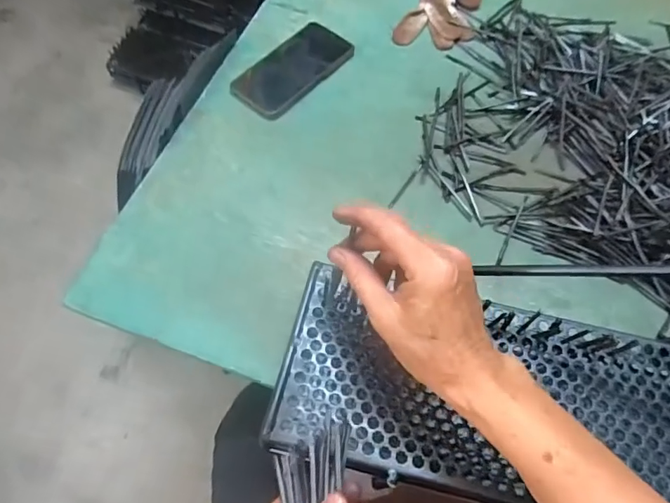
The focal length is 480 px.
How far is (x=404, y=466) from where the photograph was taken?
0.33 metres

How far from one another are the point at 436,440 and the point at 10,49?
5.486ft

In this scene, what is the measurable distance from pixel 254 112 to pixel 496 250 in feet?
1.07

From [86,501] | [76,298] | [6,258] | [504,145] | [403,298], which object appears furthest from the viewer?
[6,258]

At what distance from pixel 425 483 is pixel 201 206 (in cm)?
35.0

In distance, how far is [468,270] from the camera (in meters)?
0.28

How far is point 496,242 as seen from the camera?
51.0cm

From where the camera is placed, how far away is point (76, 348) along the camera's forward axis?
1.03 m

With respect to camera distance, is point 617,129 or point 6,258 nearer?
point 617,129

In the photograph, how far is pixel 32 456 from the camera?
95.4 cm

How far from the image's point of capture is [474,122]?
1.926 feet

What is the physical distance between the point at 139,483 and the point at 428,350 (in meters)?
0.88

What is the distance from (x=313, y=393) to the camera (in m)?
0.34

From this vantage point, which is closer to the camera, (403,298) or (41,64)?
(403,298)

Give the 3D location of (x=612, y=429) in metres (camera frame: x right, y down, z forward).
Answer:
(0.202, 0.130, 0.348)

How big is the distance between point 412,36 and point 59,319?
0.93 m

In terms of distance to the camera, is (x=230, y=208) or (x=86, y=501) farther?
(x=86, y=501)

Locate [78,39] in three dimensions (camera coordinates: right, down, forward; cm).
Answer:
(-77.2, -63.7, 143.8)

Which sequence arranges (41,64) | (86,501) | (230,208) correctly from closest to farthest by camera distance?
(230,208) < (86,501) < (41,64)

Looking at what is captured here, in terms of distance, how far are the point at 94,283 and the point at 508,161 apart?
18.48 inches

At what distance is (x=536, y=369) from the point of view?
0.36 metres

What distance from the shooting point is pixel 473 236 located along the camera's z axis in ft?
1.68

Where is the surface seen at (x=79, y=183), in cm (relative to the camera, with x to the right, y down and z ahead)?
(-67.7, -17.9, 126.3)
